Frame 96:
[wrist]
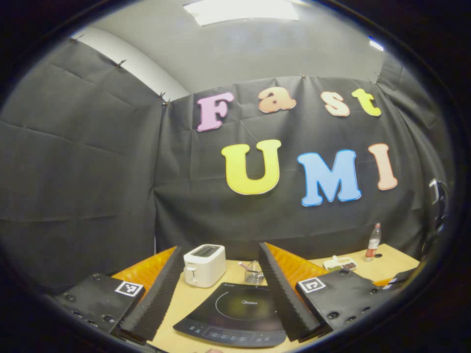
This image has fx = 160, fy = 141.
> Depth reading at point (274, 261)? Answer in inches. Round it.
4
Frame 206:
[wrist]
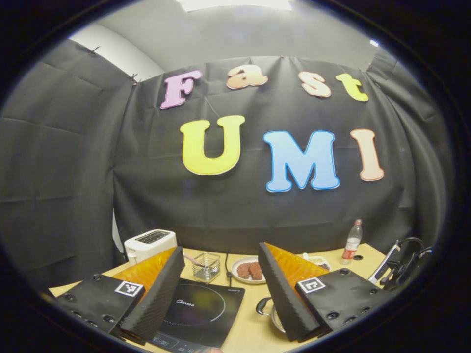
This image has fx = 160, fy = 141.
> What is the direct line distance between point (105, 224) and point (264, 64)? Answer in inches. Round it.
62
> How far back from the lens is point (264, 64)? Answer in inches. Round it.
32
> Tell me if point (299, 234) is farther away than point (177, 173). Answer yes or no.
No
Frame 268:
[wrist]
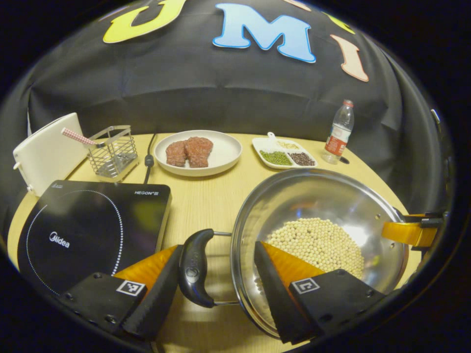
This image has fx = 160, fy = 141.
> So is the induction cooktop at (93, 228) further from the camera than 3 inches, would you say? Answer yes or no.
Yes
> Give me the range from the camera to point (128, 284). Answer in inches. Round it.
2
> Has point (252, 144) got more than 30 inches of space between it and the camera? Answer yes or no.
No
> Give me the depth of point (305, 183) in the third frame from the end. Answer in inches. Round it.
32
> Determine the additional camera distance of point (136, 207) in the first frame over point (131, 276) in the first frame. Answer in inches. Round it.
29
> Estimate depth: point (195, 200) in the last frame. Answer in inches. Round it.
10
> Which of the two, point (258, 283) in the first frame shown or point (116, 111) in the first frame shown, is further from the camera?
point (116, 111) in the first frame shown
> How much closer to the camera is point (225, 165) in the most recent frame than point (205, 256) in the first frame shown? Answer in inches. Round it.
11
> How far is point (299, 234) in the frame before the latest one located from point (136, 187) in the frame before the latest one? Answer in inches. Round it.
38
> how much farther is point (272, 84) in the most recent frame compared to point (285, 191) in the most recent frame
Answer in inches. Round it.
8
